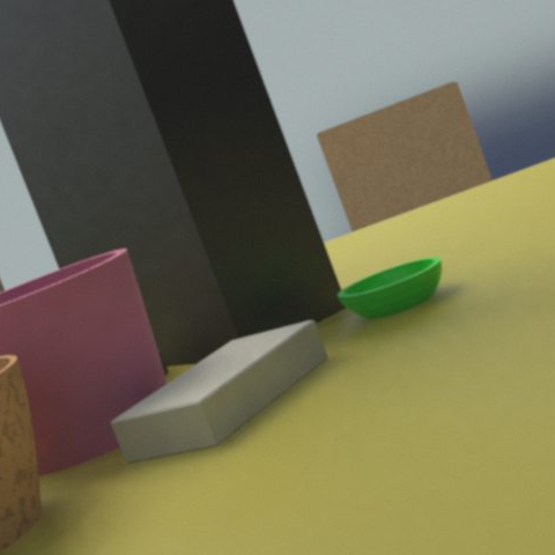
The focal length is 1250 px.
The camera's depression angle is 7°.
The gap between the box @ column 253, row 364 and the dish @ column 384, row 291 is 4.6 centimeters.
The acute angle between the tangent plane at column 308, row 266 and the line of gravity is 0°.
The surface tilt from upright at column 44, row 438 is 5°.
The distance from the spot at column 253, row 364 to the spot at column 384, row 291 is 10.3 centimeters.
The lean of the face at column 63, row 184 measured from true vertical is 0°.
